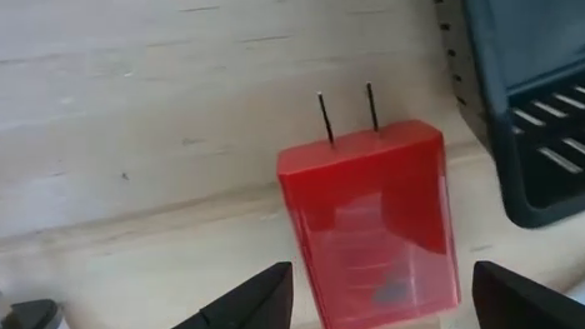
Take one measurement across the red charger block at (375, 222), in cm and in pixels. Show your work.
Physical size: about 5.9 cm
Edge pixels: (354, 132), (399, 322)
Size in the image = sqrt((399 - 354)^2 + (322 - 132)^2) = 195 px
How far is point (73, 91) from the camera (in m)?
0.112
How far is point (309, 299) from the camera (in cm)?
14.8
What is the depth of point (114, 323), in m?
0.140
